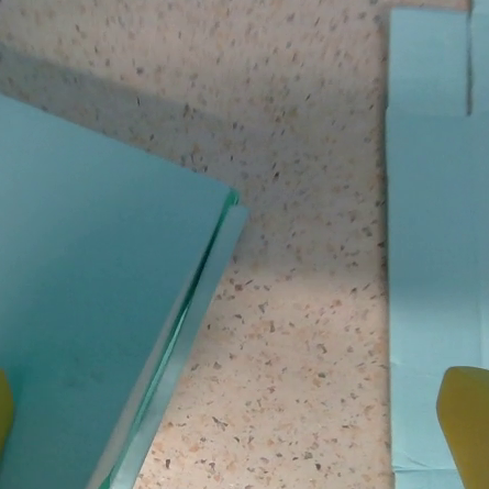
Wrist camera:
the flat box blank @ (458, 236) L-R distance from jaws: Right by 9.9 centimeters.
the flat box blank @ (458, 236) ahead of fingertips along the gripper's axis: 9.1 centimeters.
